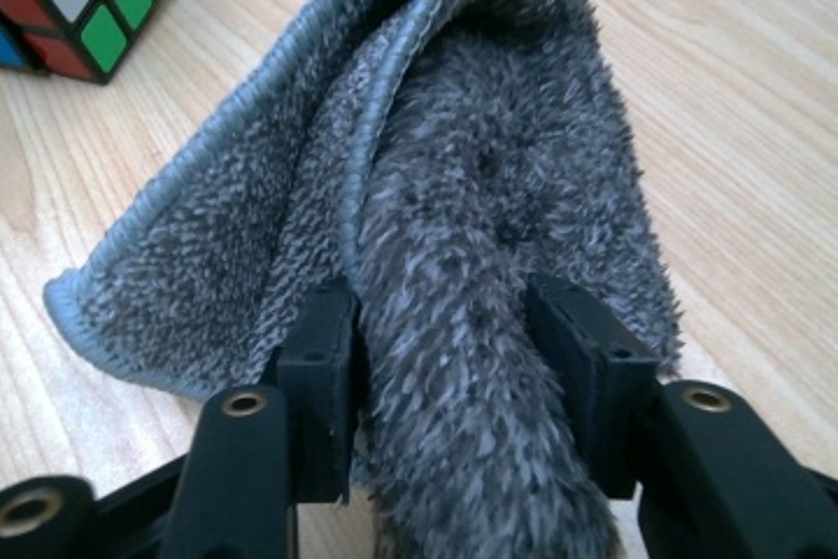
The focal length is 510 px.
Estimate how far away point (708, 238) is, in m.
0.146
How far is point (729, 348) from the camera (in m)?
0.131
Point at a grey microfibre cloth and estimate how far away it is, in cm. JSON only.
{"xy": [413, 164], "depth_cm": 9.3}
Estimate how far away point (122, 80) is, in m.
0.162
